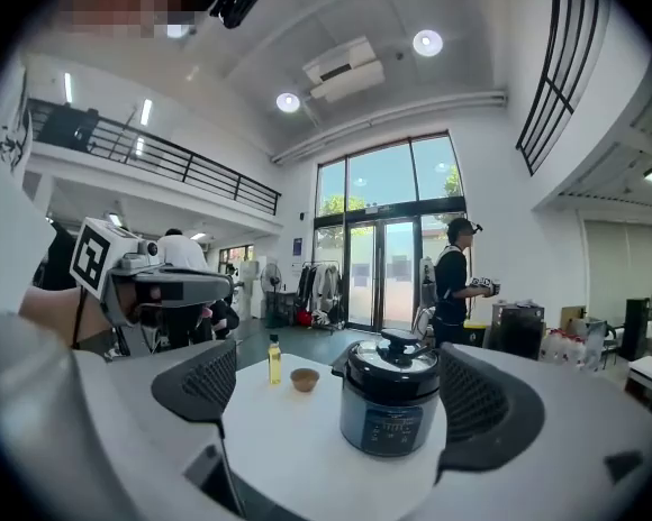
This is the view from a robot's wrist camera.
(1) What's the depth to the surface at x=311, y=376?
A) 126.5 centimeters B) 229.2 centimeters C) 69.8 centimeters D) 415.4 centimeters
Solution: C) 69.8 centimeters
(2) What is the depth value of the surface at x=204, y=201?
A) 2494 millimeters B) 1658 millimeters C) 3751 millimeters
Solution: C) 3751 millimeters
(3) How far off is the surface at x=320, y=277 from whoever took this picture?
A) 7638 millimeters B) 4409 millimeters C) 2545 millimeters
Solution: B) 4409 millimeters
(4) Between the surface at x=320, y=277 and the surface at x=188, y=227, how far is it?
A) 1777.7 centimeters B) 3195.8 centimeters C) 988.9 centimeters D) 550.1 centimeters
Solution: D) 550.1 centimeters
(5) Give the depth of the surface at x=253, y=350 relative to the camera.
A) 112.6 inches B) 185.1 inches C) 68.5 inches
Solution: A) 112.6 inches
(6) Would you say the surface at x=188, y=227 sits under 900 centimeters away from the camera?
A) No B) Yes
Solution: B) Yes
